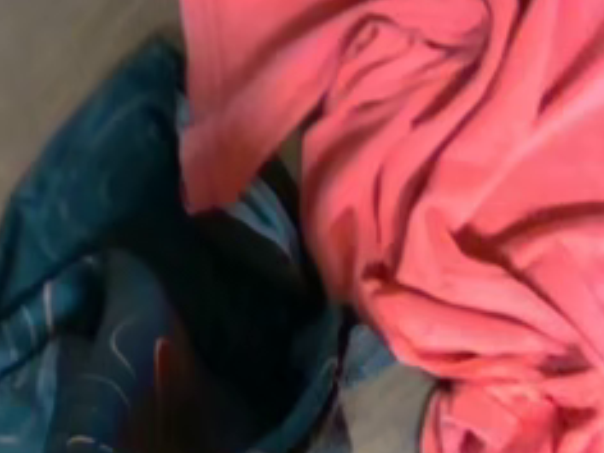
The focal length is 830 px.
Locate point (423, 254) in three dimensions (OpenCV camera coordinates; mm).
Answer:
(52, 13, 396)

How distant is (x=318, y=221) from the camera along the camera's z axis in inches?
16.08

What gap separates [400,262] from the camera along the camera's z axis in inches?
15.92

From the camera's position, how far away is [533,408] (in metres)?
0.395

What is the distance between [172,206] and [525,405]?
18.6 centimetres

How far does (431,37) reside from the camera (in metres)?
0.418

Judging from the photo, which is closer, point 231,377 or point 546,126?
point 231,377

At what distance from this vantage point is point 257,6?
433mm

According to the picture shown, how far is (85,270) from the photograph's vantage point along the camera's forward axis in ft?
1.319

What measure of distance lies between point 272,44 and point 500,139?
11.6 cm

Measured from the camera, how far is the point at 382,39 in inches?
16.34

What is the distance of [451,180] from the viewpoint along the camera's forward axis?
1.326ft

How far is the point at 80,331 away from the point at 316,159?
0.144 meters

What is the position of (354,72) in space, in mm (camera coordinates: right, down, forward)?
(22, -72, 416)

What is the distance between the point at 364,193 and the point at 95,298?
5.45 inches

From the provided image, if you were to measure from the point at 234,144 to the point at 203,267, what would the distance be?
2.43 inches

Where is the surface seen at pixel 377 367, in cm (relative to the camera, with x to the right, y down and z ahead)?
(3.4, 6.8, 41.4)

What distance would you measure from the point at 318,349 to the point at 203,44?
167 millimetres

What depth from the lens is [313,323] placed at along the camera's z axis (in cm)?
40.5
